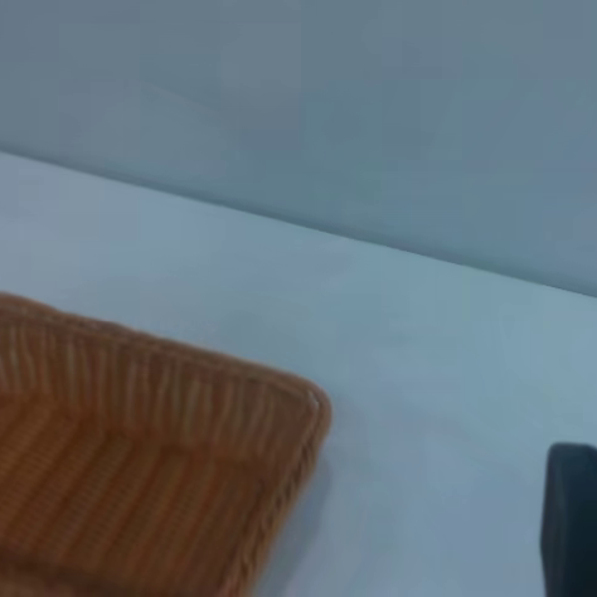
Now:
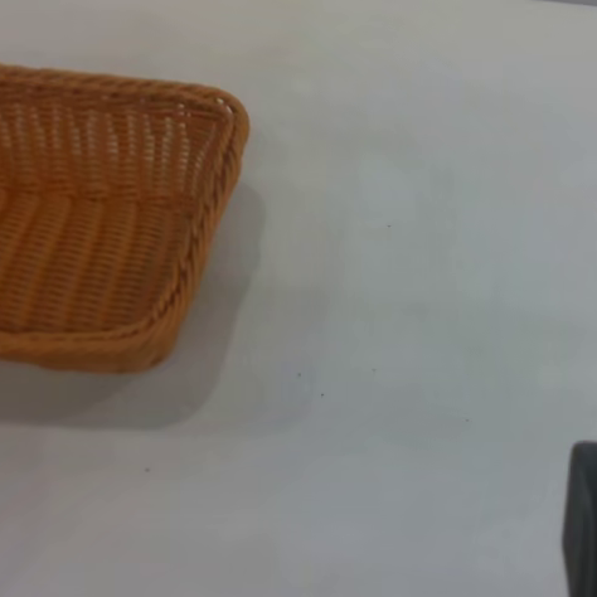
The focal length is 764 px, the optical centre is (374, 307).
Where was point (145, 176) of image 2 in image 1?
[230, 440]
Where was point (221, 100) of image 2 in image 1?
[310, 392]
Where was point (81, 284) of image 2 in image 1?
[152, 541]
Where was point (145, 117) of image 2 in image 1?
[241, 393]
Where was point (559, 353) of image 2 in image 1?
out of view
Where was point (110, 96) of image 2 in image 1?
[215, 372]
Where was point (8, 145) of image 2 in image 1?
[117, 395]
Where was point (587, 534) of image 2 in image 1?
on the gripper
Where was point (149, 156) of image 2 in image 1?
[237, 424]
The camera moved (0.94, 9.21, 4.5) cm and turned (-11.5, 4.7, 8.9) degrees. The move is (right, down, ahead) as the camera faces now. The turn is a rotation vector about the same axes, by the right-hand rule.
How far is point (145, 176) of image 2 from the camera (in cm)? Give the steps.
In image 1: (230, 440)
Lens distortion: small
Corrected for the turn = (230, 440) rotated by (11.5, -4.7, -8.9) degrees = (178, 312)
Disparity in y = 312 - 176 = 136 px
Pixels from centre = 312 - 307 = 5 px
Depth = (focal length · move down - pixels from centre · move ahead) / disparity = (764 · 9.21 - 5 · 4.5) / 136 = (7036.44 - 22.5) / 136 = 7013.94 / 136 = 51.6 cm
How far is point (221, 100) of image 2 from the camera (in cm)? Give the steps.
In image 1: (310, 392)
Lens distortion: small
Corrected for the turn = (310, 392) rotated by (11.5, -4.7, -8.9) degrees = (249, 253)
Disparity in y = 253 - 100 = 153 px
Pixels from centre = 253 - 307 = -54 px
Depth = (focal length · move down - pixels from centre · move ahead) / disparity = (764 · 9.21 - (-54) · 4.5) / 153 = (7036.44 - (-243)) / 153 = 7279.44 / 153 = 47.6 cm
